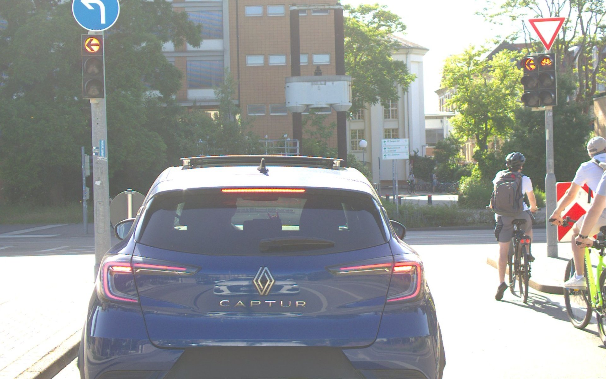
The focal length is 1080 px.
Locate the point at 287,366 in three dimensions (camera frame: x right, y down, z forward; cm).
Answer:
(-6, 83, 496)

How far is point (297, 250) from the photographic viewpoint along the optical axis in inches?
194

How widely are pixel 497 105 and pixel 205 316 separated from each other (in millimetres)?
72591

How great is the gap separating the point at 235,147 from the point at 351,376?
3640cm

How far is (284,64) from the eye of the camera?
79.5 metres

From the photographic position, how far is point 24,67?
50936 mm

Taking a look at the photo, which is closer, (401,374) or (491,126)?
(401,374)

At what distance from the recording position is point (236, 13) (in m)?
79.3

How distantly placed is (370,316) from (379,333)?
0.29ft

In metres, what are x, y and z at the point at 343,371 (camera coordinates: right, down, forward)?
(0.19, 0.83, 4.84)

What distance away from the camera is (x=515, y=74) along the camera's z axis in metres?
78.5

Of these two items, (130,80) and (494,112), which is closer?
(130,80)

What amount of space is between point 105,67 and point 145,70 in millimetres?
11506

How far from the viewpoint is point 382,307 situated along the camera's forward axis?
495 cm

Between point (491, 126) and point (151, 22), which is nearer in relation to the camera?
point (151, 22)

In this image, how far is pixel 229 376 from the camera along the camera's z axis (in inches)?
187

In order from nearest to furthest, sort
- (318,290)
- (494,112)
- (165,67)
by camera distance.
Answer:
(318,290), (165,67), (494,112)

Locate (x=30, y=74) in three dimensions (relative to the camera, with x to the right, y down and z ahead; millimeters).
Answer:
(-12666, -5158, 50669)

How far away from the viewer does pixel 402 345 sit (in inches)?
193

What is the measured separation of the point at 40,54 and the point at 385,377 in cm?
5369

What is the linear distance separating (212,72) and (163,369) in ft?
248

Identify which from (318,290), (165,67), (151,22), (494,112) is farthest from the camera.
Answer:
(494,112)

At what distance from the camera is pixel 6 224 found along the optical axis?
44486 mm
